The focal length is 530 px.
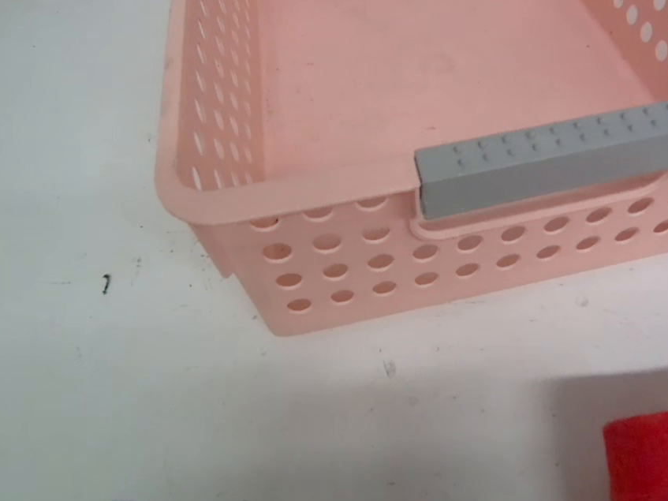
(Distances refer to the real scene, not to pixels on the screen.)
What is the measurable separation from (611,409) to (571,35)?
198 mm

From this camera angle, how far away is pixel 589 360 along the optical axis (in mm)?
178

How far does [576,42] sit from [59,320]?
10.91 inches

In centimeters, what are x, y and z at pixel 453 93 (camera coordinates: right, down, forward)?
(6.2, -7.6, 26.4)

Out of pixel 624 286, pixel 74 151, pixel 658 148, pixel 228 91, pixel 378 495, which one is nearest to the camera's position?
pixel 658 148

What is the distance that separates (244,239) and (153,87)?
0.649ft

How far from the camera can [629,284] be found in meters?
0.191

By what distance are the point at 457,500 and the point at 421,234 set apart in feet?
0.256

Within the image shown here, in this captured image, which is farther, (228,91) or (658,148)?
(228,91)

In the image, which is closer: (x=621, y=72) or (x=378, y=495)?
(x=378, y=495)

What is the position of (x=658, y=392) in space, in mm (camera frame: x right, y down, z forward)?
(109, 45, 167)

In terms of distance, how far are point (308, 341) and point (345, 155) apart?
3.51 inches

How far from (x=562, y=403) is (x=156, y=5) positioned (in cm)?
33.4

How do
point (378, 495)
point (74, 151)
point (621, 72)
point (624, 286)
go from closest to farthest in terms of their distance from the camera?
point (378, 495) < point (624, 286) < point (621, 72) < point (74, 151)

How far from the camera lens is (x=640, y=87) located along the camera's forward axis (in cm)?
24.3

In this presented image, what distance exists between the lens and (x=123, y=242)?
0.811 feet

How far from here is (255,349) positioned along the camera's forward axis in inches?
8.08

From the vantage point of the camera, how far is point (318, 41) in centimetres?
30.6

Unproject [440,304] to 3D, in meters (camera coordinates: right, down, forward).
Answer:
(0.041, 0.019, 0.200)

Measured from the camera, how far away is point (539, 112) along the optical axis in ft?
0.808

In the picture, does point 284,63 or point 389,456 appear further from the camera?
point 284,63

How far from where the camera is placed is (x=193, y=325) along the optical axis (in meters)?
0.216

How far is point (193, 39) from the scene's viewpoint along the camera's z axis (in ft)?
0.619
